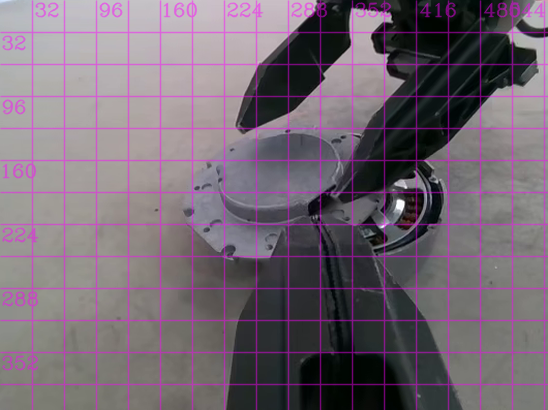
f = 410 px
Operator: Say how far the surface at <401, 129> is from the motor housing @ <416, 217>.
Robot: 5.2 cm
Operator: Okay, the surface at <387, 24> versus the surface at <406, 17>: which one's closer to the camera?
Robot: the surface at <406, 17>
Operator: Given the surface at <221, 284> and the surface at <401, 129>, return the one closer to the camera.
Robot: the surface at <401, 129>
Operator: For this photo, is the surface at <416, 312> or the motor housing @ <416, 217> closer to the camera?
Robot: the surface at <416, 312>
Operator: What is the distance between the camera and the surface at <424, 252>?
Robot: 18.9 cm
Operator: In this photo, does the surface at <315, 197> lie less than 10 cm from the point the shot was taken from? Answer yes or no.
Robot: no
